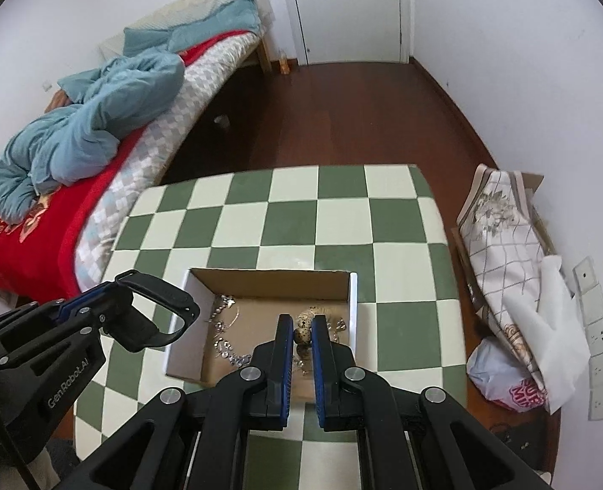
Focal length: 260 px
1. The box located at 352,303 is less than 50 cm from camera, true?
yes
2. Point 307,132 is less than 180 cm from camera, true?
yes
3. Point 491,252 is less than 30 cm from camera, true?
no
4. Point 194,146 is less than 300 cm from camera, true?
yes
